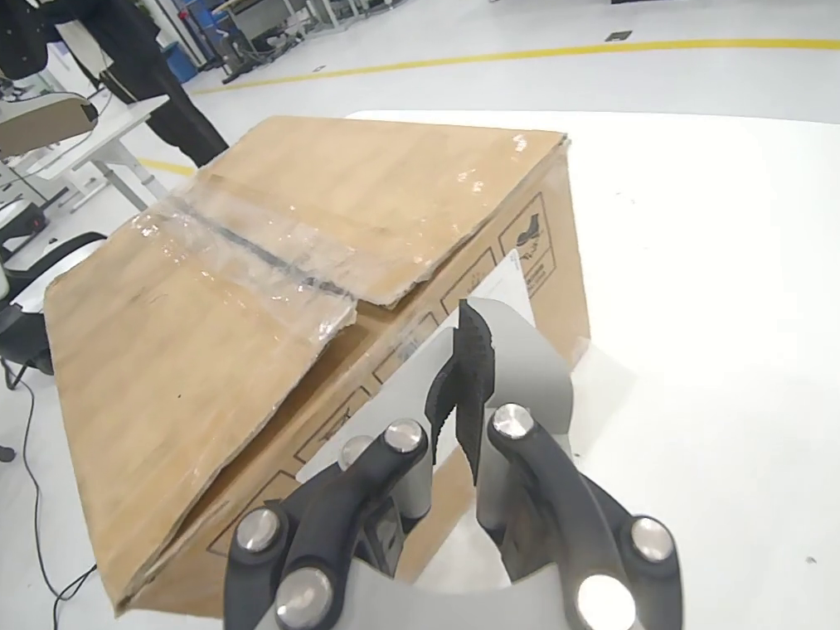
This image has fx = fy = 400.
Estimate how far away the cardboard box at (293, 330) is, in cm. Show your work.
Physical span ≈ 24.4 cm
Edge pixels: (78, 486), (562, 136)
Span in pixels = √((562 - 78)² + (486 - 136)²) = 597 px
Depth = focal length · physical span / span in pixels = 400 · 24.4 / 597 = 16.3 cm
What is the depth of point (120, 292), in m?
0.225
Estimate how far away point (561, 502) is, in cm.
7.1
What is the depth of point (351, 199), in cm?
20.6
